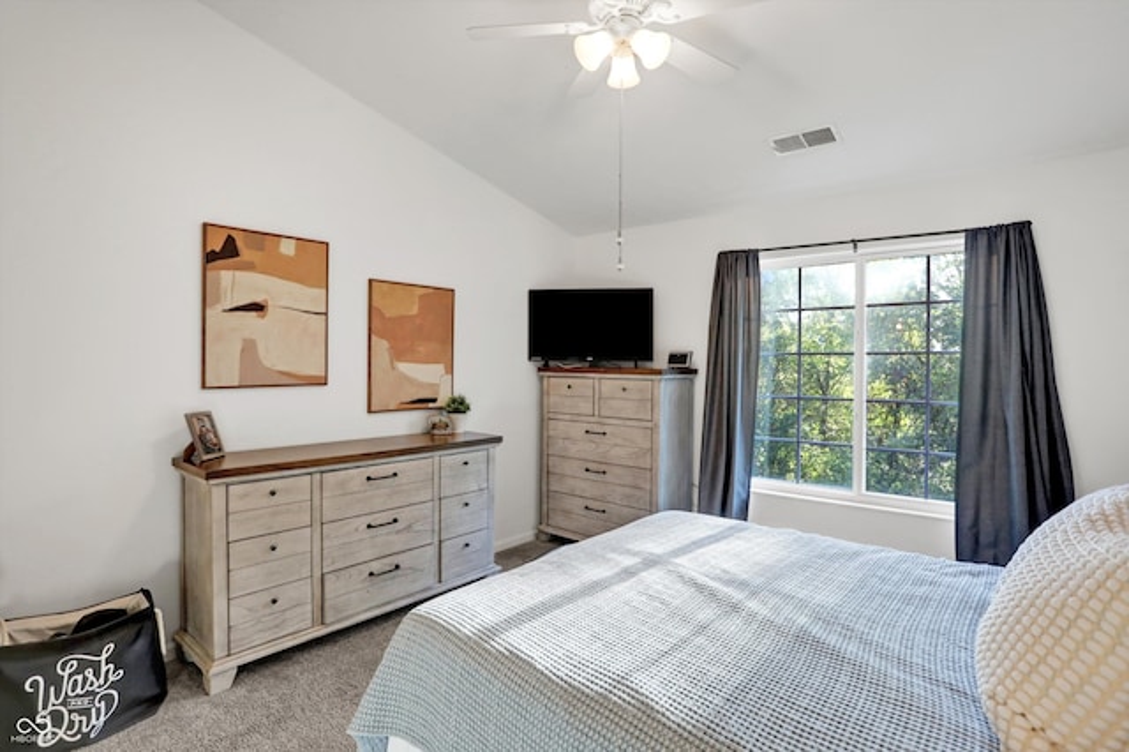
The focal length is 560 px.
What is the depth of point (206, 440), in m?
2.490
